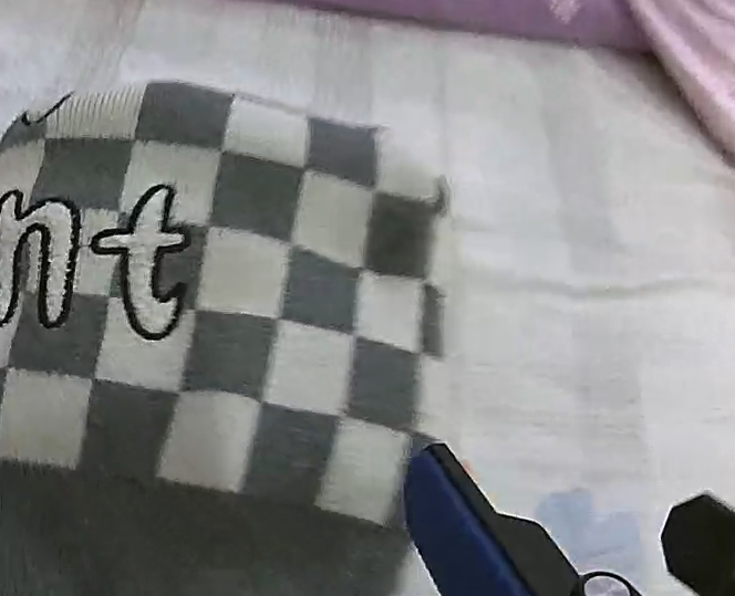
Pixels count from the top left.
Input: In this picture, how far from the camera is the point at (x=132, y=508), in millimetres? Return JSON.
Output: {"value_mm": 298}
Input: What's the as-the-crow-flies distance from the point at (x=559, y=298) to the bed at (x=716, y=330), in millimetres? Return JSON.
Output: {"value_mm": 161}
